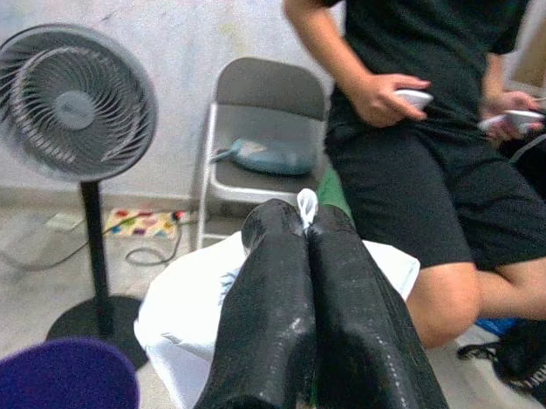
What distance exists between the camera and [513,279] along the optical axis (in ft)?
2.201

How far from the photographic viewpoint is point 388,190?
26.20 inches

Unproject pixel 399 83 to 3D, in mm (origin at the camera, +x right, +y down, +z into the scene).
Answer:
(233, -224, 652)

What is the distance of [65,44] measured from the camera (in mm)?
573

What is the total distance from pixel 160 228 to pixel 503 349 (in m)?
1.259

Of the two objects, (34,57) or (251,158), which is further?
(251,158)

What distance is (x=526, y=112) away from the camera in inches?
29.49

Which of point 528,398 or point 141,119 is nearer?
point 141,119

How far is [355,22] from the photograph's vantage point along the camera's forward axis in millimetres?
730

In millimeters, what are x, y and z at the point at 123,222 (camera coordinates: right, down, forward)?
(-608, 75, 1435)

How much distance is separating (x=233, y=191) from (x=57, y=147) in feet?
1.648

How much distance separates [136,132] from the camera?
0.655 metres

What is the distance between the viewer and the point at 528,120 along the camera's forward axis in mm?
742

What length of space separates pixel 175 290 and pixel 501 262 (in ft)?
2.467

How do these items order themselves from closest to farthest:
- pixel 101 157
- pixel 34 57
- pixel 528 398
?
pixel 34 57 < pixel 101 157 < pixel 528 398

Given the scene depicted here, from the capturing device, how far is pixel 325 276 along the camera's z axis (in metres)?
0.066

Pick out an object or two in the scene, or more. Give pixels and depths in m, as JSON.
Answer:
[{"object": "white bag", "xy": [192, 323], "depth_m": 0.097}]
